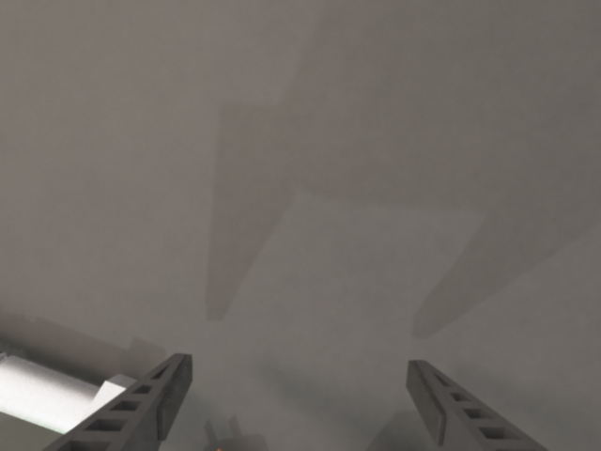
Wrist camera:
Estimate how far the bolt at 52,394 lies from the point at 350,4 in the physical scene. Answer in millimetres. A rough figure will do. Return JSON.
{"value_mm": 188}

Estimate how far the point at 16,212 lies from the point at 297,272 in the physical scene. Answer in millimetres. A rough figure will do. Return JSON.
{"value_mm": 119}

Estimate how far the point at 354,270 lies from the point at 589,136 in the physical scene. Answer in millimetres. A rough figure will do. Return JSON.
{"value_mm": 101}

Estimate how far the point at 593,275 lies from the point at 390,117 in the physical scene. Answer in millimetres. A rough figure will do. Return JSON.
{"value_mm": 107}

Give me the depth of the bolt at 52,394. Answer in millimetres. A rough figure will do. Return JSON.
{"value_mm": 141}

